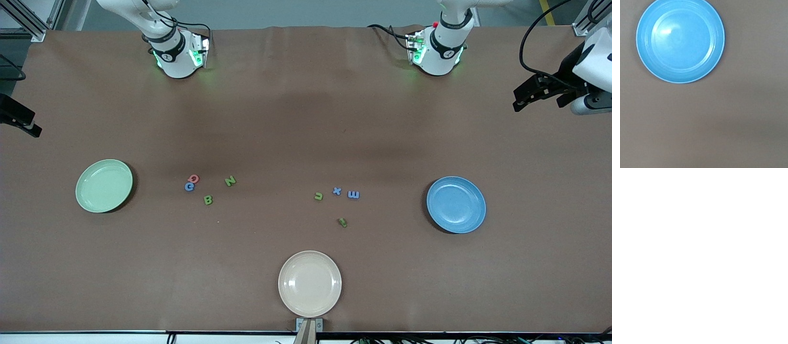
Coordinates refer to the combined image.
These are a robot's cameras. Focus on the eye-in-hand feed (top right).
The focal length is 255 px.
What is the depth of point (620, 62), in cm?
60.8
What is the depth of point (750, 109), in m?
0.62
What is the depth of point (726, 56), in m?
0.59
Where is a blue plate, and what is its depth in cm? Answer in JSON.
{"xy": [680, 38], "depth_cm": 58.8}
